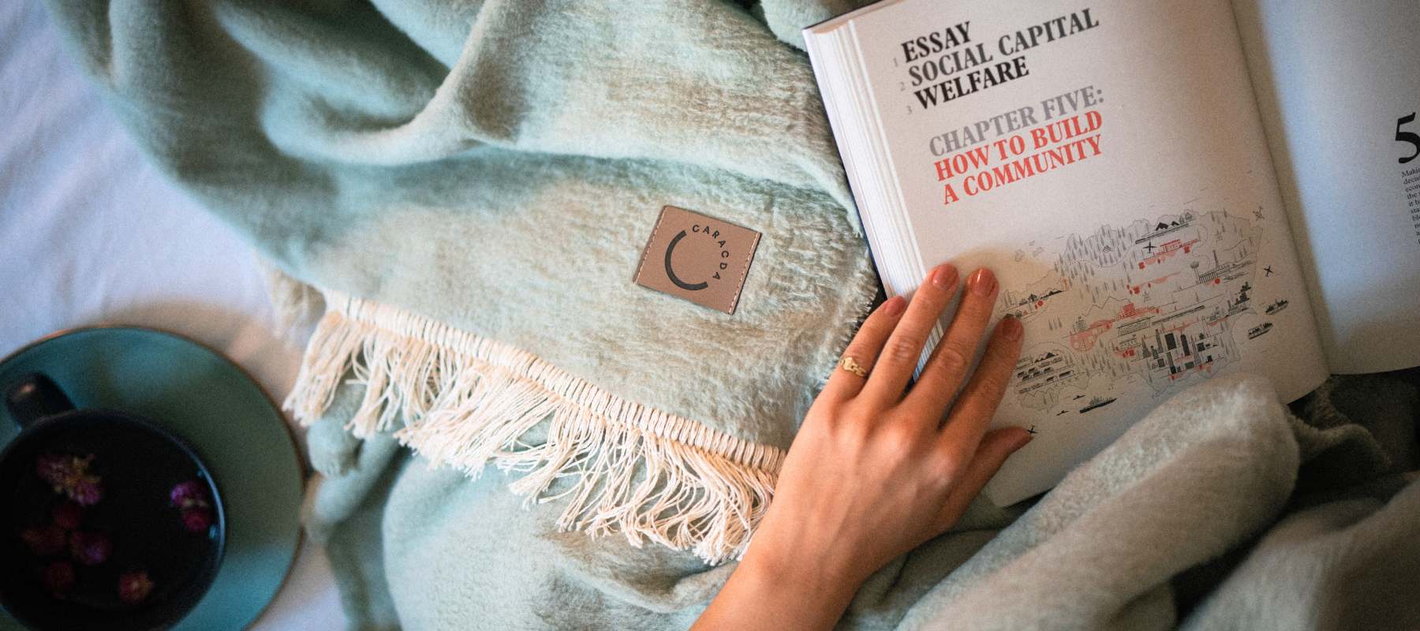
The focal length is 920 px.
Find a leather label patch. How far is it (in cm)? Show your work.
Location: (697, 259)
Edge pixels: (642, 252), (749, 267)
Span in the image = √((749 - 642)² + (267 - 252)²) = 108 px
Physical span ≈ 5.4 cm
Distance from the camera = focal length × physical span / span in the image = 920 × 5.4 / 108 = 46.0 cm
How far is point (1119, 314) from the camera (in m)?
0.438
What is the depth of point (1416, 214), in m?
0.429
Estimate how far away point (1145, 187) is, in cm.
42.6
